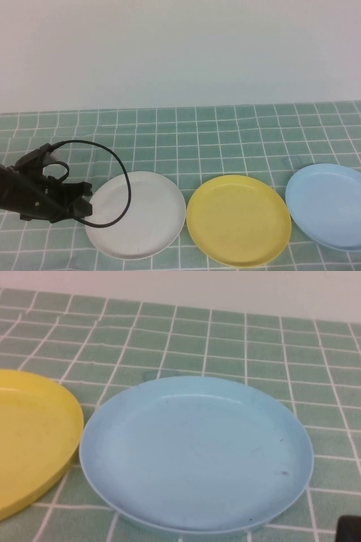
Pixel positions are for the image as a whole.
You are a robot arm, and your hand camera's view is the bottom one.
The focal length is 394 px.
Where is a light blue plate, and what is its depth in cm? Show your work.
Position in the image: (196, 451)
Edges: (79, 457), (313, 452)
Apparent span = √((313 − 79)² + (457 − 452)²) = 234 px
Actual span ≈ 19.0 cm
Distance from the camera = focal length × actual span ÷ apparent span = 394 × 19.0 ÷ 234 = 32.0 cm
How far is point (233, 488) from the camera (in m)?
0.313
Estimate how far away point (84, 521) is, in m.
0.284
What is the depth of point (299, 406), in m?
0.416
